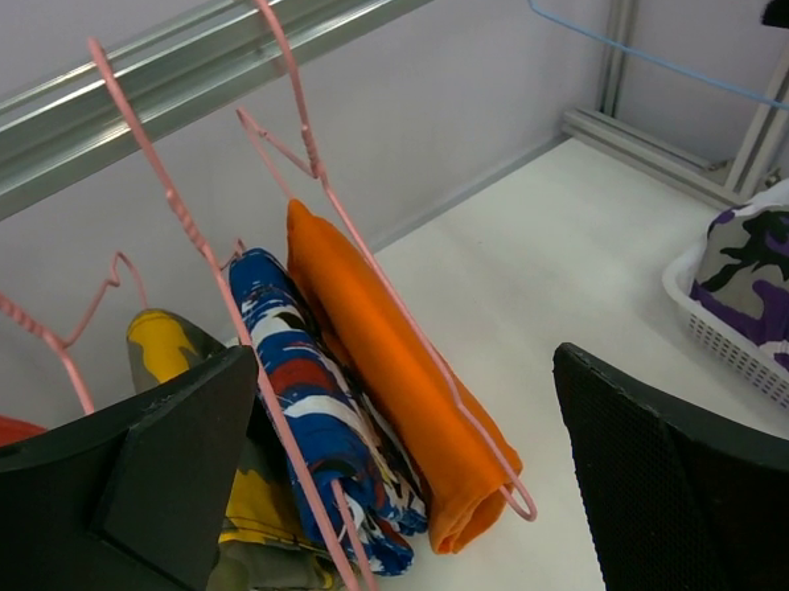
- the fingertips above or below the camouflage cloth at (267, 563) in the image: above
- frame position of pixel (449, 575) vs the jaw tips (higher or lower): lower
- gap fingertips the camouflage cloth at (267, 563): 0.22 m
